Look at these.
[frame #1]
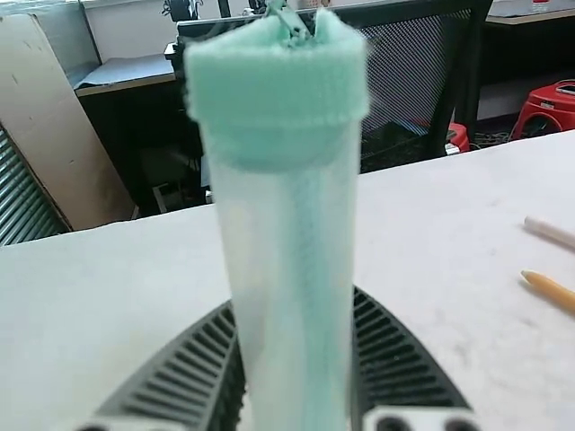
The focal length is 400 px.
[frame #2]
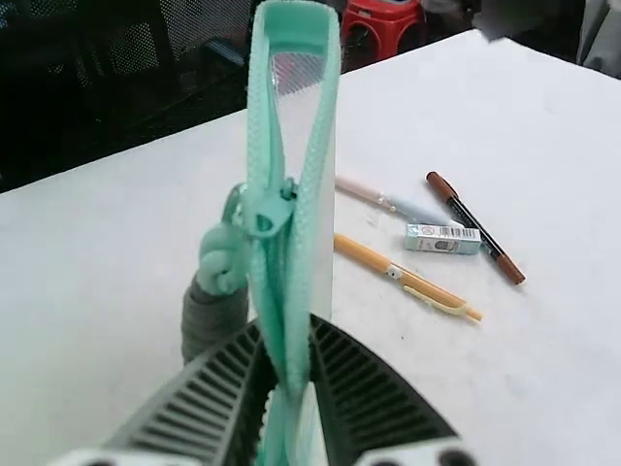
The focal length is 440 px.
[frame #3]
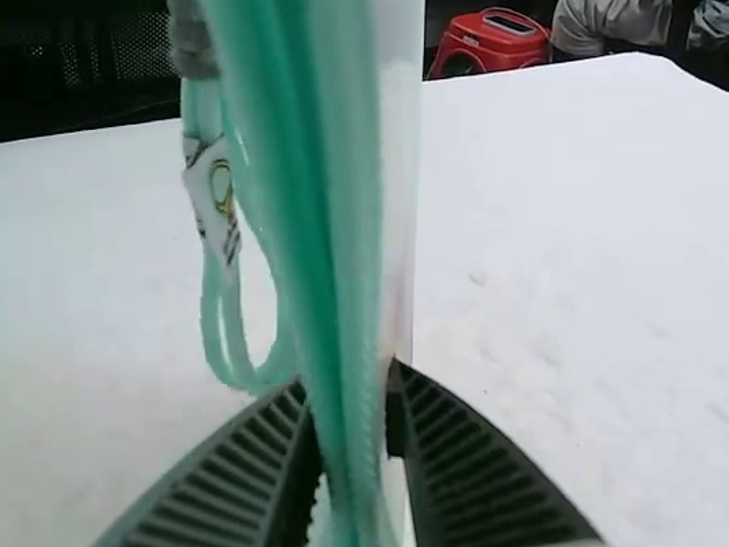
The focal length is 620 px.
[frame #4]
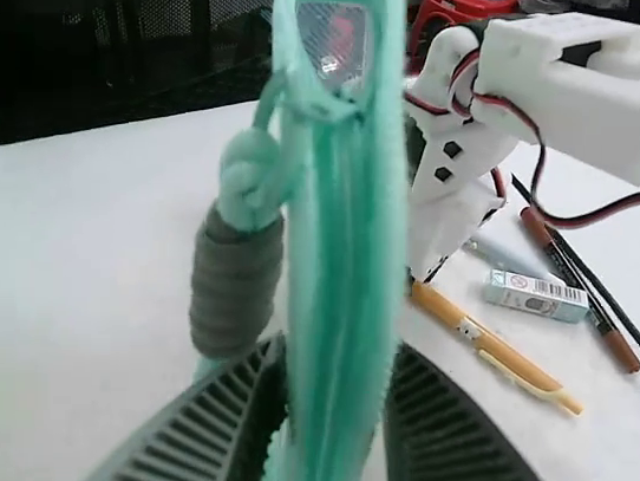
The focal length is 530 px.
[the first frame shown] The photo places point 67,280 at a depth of 40 cm.
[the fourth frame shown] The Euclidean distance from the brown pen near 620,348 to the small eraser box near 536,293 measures 5 cm.
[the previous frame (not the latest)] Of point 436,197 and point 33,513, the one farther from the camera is point 436,197.
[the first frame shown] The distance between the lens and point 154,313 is 34 cm.
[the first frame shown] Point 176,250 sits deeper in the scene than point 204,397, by 32 cm.
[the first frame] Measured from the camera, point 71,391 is 29 cm away.
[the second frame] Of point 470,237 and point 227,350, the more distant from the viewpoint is point 470,237.
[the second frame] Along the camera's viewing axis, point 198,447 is 8 cm out.
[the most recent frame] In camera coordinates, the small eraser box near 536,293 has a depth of 33 cm.
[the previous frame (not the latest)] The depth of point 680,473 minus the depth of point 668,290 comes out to -10 cm.
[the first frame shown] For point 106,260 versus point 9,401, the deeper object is point 106,260.
